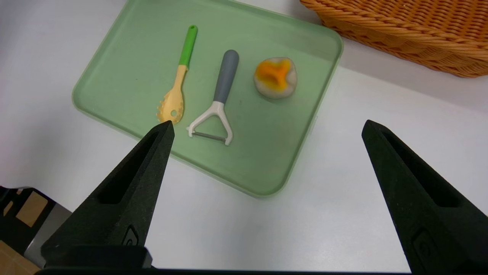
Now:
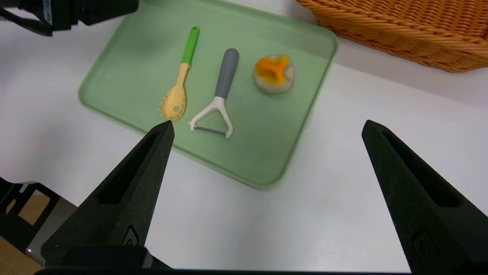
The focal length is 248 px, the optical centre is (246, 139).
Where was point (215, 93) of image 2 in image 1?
[214, 97]
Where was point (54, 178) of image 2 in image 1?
[49, 184]
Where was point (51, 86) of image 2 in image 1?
[44, 87]
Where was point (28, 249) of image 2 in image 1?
[27, 250]
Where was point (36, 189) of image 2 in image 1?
[33, 191]
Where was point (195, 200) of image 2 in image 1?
[193, 209]
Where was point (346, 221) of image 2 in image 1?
[349, 233]
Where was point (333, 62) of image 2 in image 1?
[337, 65]
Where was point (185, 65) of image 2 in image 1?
[183, 67]
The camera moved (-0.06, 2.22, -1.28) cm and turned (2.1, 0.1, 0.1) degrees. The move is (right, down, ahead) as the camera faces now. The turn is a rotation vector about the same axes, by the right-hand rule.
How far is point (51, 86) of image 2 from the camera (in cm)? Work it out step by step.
Same point in image 1: (44, 87)
Lens distortion: small
Corrected for the turn = (44, 87) rotated by (-2.1, -0.1, -0.1) degrees = (45, 97)
Parallax in y = 97 − 86 = 11 px
Pixels from centre = 97 − 139 = -42 px
Depth = (focal length × move down − pixels from centre × move ahead) ÷ parallax = (248 × 2.22 − (-42) × (-1.28)) ÷ 11 = (550.56 − 53.76) ÷ 11 = 496.8 ÷ 11 = 45.2 cm
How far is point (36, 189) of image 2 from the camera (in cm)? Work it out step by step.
Same point in image 1: (33, 191)
Lens distortion: small
Corrected for the turn = (33, 191) rotated by (-2.1, -0.1, -0.1) degrees = (31, 201)
Parallax in y = 201 − 189 = 12 px
Pixels from centre = 201 − 139 = 62 px
Depth = (focal length × move down − pixels from centre × move ahead) ÷ parallax = (248 × 2.22 − 62 × (-1.28)) ÷ 12 = (550.56 − (-79.36)) ÷ 12 = 629.92 ÷ 12 = 52.5 cm
